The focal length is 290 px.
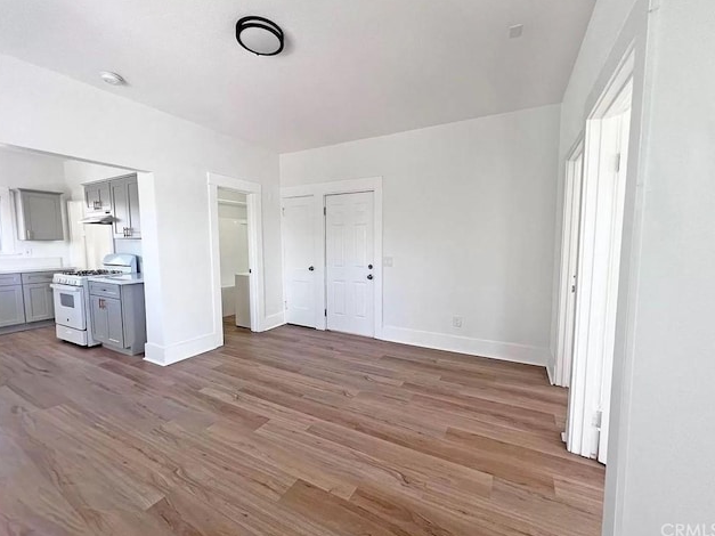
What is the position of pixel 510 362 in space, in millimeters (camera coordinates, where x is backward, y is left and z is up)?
(-3241, -1702, -1046)

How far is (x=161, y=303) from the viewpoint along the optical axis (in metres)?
3.24

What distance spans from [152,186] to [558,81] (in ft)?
13.2

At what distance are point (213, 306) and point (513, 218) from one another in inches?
148

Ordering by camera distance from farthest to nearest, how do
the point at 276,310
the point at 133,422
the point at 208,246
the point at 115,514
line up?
1. the point at 276,310
2. the point at 208,246
3. the point at 133,422
4. the point at 115,514

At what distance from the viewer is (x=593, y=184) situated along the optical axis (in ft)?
5.69

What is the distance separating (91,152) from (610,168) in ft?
13.2

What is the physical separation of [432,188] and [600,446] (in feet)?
9.17

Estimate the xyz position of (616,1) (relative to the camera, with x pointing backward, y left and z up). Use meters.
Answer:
(-1.30, -1.16, 1.19)

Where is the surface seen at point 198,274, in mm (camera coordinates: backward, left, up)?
(-3591, 1940, -76)

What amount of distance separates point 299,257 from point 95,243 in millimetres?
3644

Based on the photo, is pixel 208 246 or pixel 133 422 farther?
pixel 208 246

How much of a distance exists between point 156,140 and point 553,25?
3636mm

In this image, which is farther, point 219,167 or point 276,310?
point 276,310

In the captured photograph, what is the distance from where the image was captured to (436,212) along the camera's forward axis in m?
3.58

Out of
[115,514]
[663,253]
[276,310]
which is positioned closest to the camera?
[663,253]

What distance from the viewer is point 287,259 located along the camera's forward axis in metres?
4.80

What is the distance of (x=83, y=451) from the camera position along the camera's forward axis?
194 centimetres

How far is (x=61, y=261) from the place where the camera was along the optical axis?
17.6ft

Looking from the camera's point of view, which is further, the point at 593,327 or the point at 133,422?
the point at 133,422

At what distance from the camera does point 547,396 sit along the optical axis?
254 cm

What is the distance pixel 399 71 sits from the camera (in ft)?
7.73

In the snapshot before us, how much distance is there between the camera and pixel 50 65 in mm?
2324
